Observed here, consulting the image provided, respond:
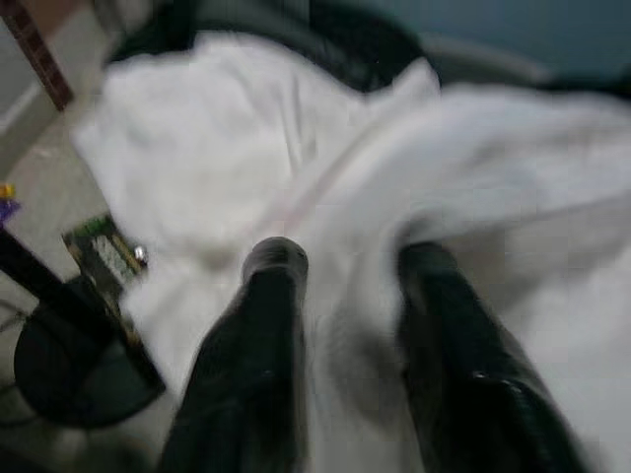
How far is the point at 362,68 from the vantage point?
25.2cm

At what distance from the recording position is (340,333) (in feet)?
0.282

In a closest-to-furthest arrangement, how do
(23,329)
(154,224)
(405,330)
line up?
1. (405,330)
2. (154,224)
3. (23,329)

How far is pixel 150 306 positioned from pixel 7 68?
102.0cm

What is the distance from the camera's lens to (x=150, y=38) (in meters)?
0.227

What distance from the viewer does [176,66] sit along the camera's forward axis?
210mm

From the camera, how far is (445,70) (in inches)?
11.57

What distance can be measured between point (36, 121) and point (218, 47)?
101.6 cm

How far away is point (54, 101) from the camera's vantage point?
1.012 metres

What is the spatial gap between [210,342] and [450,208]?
56 mm

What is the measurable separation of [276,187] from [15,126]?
3.381 ft

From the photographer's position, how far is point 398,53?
262 mm

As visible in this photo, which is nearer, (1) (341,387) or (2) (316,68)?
(1) (341,387)

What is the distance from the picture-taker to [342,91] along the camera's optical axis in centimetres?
22.9

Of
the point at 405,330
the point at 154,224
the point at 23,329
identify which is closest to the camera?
the point at 405,330

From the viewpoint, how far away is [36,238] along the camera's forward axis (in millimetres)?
852

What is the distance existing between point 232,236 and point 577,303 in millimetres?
134

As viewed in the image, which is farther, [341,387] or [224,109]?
[224,109]

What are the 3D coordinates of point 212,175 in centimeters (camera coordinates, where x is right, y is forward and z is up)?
(-5.1, 19.0, 3.0)

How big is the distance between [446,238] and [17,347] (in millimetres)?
869

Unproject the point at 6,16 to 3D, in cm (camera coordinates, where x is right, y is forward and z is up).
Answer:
(-68.0, 86.3, 48.6)

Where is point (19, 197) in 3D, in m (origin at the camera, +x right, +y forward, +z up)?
(-0.680, 0.895, 0.095)

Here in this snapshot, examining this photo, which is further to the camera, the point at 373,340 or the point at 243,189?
the point at 243,189
